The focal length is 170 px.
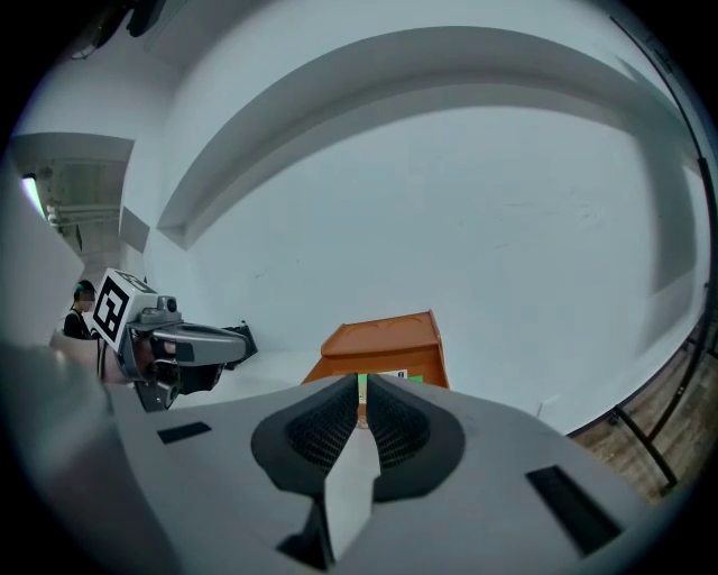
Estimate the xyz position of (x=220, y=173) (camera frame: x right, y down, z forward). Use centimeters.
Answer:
(-66.4, -55.2, 58.8)

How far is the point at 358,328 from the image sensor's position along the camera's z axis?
1.633 ft

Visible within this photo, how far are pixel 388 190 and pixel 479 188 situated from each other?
26.6cm

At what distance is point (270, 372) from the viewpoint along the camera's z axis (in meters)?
0.527

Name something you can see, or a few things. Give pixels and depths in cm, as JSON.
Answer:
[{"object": "package", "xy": [410, 373], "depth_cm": 35.0}, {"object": "container", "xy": [381, 338], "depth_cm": 40.8}]

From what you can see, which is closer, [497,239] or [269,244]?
[497,239]

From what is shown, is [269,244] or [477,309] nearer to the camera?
[477,309]

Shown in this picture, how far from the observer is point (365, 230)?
491mm

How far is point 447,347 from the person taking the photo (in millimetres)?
473

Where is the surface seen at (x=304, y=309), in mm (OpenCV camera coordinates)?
(-195, 76, 593)

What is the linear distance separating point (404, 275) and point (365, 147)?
42.3 centimetres

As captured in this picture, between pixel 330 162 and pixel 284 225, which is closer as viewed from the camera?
pixel 330 162

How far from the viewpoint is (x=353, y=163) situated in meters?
0.463

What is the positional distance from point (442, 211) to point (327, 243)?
35.9cm

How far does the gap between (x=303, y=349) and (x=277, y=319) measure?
0.160 metres

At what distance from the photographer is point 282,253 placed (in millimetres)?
583

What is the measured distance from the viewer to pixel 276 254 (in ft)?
1.937

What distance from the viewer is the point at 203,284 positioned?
0.782 m
